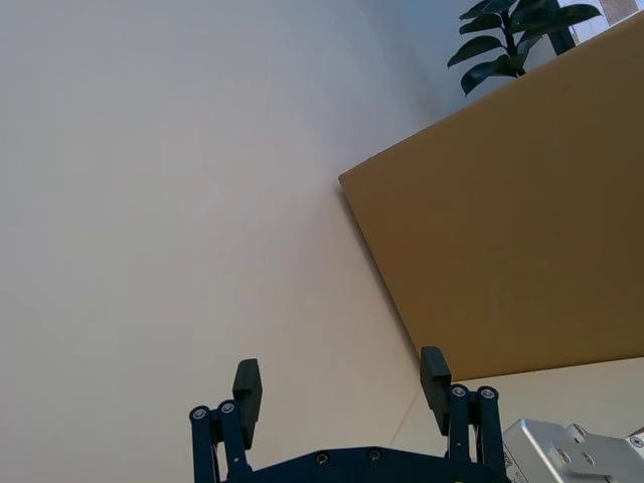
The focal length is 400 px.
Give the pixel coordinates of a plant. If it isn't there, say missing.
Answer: x=514, y=30
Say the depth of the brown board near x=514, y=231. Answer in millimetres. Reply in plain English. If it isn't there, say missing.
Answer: The estimated depth of the brown board near x=514, y=231 from the camera is 725 mm.
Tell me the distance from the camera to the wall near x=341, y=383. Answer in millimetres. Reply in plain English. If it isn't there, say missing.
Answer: Looking through the camera, the wall near x=341, y=383 is about 687 mm away.
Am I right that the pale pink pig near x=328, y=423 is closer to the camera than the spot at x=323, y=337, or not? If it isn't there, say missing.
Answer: missing
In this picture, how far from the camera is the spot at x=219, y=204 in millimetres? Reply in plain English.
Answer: Seen from the camera, the spot at x=219, y=204 lies at a depth of 602 mm.
